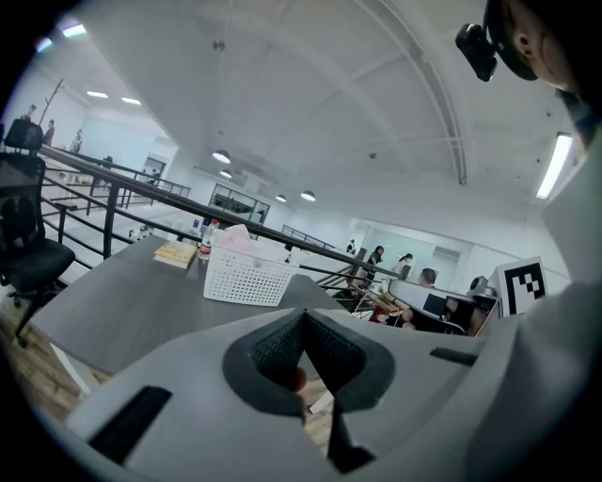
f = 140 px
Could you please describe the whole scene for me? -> This is a fisheye view of a bright indoor space with white walls and ceiling lights, with the gripper's dark-edged jaws in the foreground. A grey table holds a few items beside a dark metal railing, and a black office chair stands on the left. Several people can be seen in the background, and part of a person's face is visible at the top right.
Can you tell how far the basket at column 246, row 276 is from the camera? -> About 0.5 m
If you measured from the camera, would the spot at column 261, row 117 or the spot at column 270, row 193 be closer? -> The spot at column 261, row 117
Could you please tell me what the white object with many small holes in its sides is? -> It is a white plastic basket.
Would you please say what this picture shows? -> It shows a gripper's view of a grey table with some items on it, next to a railing in a large, bright room with people in the background.
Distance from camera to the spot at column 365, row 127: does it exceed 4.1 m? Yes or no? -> No
